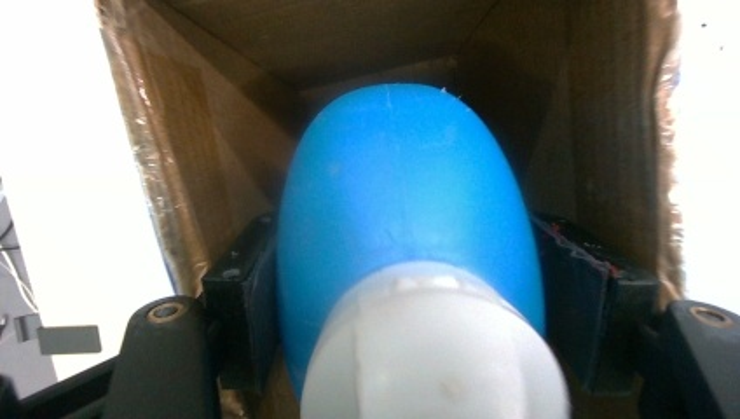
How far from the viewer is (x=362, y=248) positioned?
69mm

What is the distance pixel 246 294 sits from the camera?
2.64 inches

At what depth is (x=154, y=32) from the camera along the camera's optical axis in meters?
0.078

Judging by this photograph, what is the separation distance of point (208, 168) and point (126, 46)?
3.0 centimetres

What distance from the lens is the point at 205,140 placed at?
0.300ft

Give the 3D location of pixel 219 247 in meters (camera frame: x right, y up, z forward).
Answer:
(-0.030, -0.007, 0.076)

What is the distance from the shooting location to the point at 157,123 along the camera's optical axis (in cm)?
7.4

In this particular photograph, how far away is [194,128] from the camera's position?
0.287 ft

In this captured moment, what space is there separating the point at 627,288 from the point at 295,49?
0.417ft

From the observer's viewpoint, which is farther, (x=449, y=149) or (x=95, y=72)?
(x=95, y=72)

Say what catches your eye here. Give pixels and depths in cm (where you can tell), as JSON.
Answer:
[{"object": "white cap", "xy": [431, 348]}, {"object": "blue bottle", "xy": [405, 191], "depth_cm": 7.2}]

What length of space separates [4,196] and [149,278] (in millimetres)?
116

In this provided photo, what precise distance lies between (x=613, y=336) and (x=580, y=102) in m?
0.056

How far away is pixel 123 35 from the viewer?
6.8 cm

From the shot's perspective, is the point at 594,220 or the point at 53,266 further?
the point at 53,266

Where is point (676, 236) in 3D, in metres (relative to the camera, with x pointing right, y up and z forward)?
(0.060, -0.005, 0.074)

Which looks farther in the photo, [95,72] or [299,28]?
[95,72]

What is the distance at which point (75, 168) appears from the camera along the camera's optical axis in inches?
10.15
